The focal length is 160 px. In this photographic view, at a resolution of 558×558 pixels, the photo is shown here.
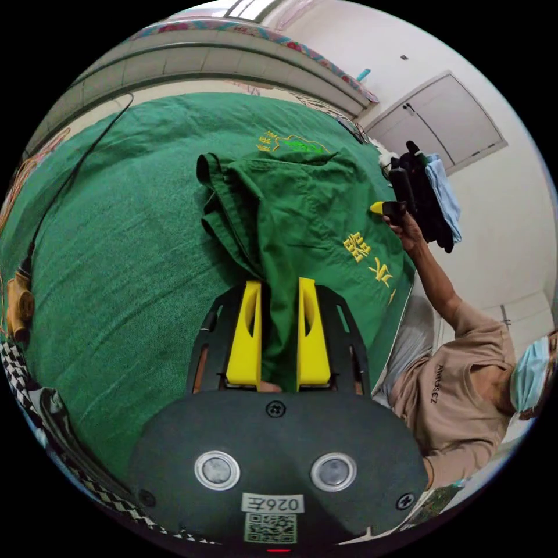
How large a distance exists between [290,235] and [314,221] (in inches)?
1.91

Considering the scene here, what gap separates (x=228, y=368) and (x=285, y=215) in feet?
0.549

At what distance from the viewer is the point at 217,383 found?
5.9 cm

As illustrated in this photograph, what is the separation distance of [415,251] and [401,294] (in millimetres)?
122

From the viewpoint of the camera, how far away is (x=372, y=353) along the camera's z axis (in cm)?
24.5

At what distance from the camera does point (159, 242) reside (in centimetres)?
14.2

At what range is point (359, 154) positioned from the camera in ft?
1.620

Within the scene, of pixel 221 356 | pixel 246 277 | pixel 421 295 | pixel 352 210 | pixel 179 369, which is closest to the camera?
pixel 221 356

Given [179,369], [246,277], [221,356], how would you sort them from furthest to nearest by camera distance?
[246,277] → [179,369] → [221,356]

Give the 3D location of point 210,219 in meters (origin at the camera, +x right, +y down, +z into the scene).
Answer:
(-0.070, -0.063, 0.143)

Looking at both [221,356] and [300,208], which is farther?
[300,208]

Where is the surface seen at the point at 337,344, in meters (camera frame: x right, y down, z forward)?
(0.028, 0.031, 0.077)

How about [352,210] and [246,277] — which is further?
[352,210]

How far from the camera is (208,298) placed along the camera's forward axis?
15.7 cm

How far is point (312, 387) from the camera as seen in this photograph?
0.062m

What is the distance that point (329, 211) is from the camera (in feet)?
0.756

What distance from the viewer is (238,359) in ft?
0.226

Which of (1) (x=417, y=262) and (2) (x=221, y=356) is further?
(1) (x=417, y=262)

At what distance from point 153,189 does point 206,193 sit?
72 millimetres

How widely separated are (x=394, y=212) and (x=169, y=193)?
40.8 cm

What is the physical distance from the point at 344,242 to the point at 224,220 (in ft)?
0.583

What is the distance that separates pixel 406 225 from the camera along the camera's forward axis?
298 millimetres

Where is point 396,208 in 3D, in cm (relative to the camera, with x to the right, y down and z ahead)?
(24.8, -16.4, 28.2)
